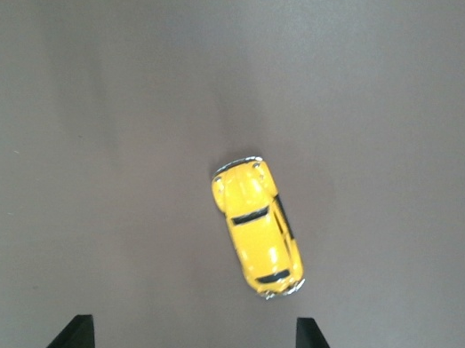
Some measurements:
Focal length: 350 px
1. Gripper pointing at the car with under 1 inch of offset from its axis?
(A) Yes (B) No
B
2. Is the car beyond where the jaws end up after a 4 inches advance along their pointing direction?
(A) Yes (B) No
B
